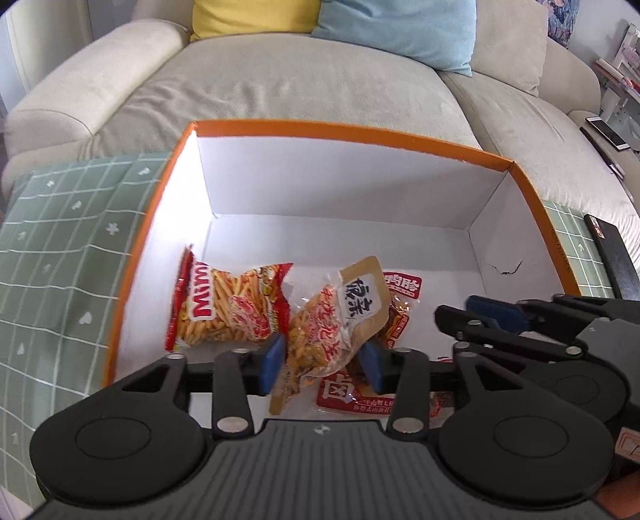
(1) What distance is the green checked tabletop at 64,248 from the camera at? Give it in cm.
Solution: 24.5 cm
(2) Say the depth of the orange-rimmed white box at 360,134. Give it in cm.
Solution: 21.6 cm
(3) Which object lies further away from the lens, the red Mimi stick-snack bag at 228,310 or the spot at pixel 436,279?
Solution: the spot at pixel 436,279
